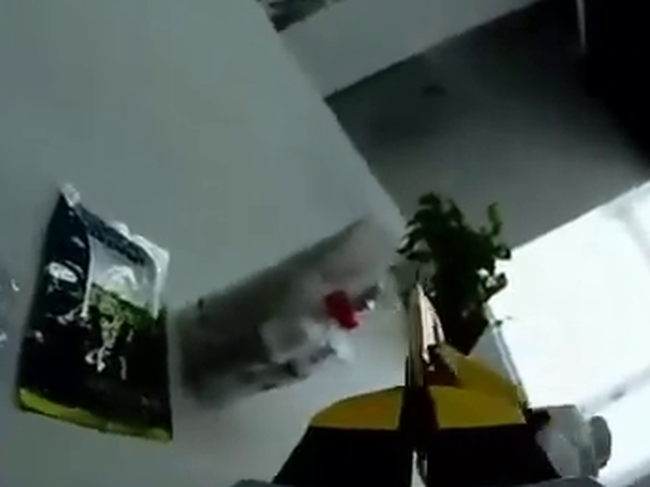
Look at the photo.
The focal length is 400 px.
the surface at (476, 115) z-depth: 306 centimetres
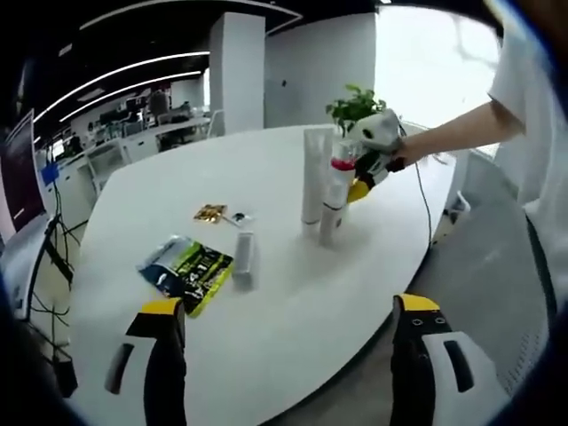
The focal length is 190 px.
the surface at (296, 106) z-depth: 294 centimetres
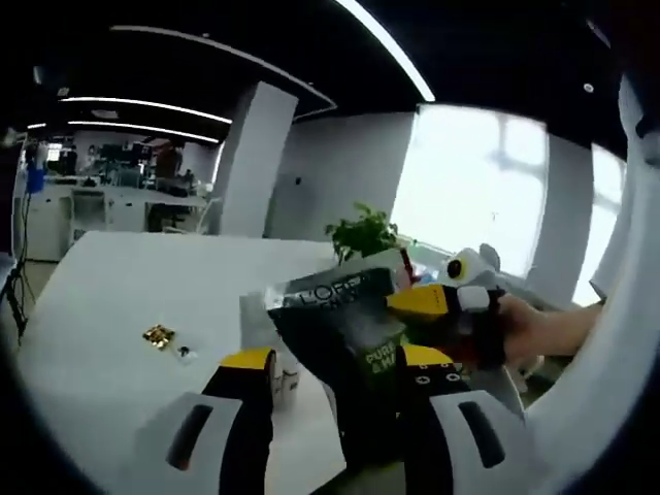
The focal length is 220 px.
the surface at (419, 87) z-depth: 172 centimetres
